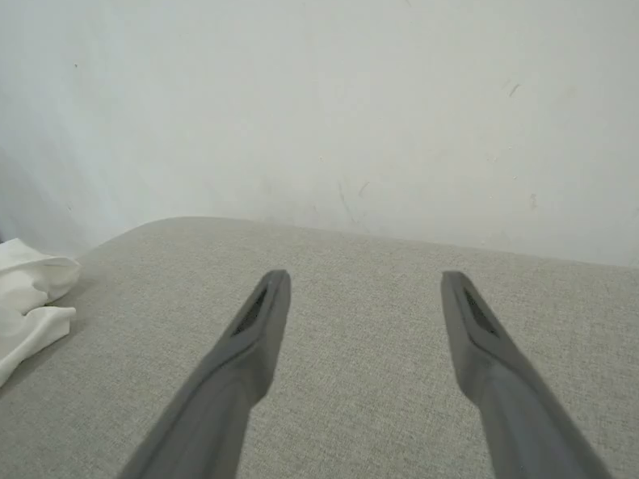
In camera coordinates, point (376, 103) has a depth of 48.6 cm.
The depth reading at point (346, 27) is 45.4 cm.
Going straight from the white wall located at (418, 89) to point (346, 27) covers 10.9 cm.
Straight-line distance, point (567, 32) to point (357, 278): 30.2 cm.
